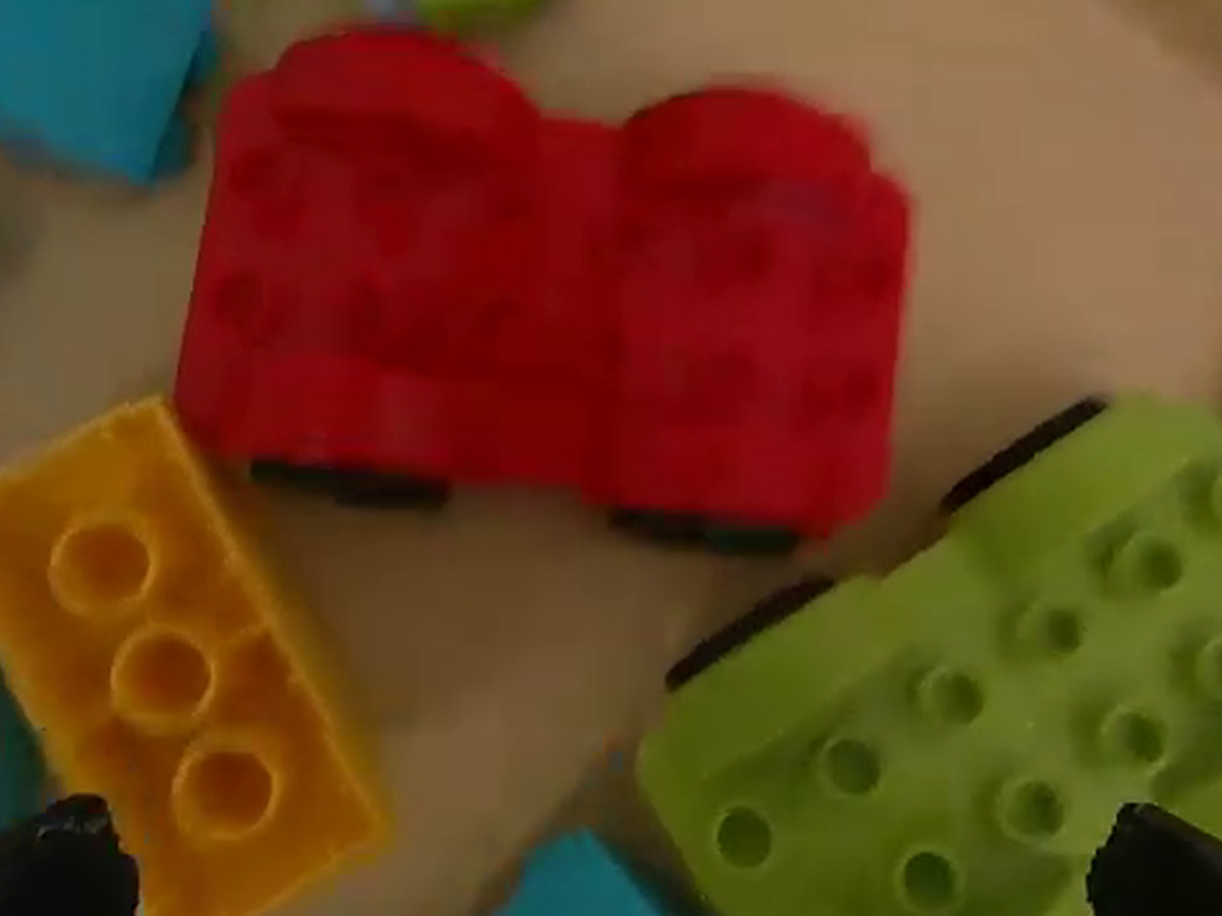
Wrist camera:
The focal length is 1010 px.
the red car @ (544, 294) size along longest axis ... 3.7in.
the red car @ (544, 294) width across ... 2.0in.
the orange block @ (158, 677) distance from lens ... 5.0in.
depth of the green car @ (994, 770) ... 4.9in.
